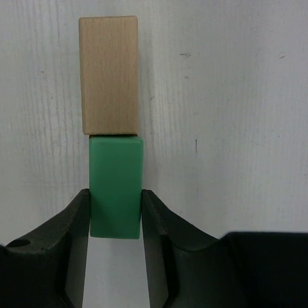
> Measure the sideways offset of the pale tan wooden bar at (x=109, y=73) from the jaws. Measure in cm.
left: 0.4
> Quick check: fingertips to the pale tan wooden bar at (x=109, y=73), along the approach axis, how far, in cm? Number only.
3.3
